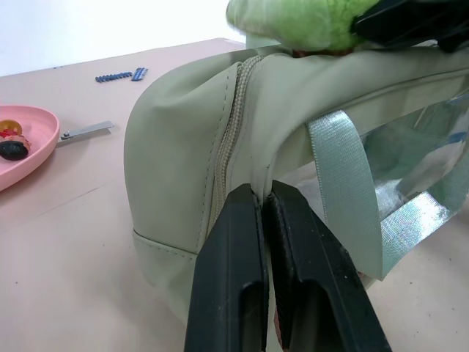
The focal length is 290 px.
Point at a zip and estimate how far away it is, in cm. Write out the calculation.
Position in the image: (246, 67)
Edge pixels: (213, 200), (251, 57)
Span in pixels = sqrt((251 - 213)**2 + (200 - 57)**2) = 148 px
Real span ~ 6.2 cm
Depth = focal length * real span / span in pixels = 290 * 6.2 / 148 = 12.1 cm
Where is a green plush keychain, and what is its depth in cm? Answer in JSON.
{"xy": [303, 25], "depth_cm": 11.5}
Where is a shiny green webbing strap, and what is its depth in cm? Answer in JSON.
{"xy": [375, 245], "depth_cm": 12.5}
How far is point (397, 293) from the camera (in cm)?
20.5
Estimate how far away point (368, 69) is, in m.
0.12
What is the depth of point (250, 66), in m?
0.11
